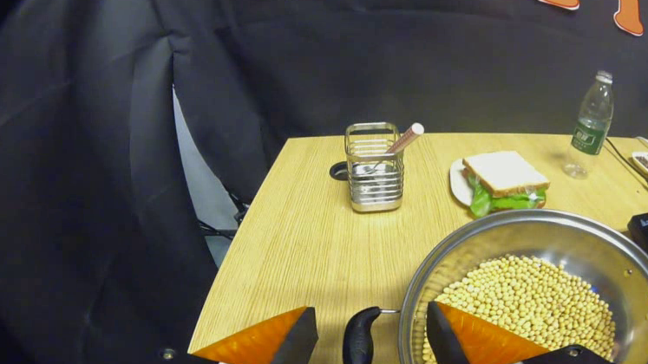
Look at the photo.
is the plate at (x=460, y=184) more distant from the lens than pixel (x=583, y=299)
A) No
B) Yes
B
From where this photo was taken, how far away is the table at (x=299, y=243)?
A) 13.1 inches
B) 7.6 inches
A
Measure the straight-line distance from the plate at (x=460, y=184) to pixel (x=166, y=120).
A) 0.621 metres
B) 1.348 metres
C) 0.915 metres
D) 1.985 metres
A
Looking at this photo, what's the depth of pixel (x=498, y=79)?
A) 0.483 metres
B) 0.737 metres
A
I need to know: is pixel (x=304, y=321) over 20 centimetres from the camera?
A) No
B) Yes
A
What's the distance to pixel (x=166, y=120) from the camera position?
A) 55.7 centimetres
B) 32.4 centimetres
A
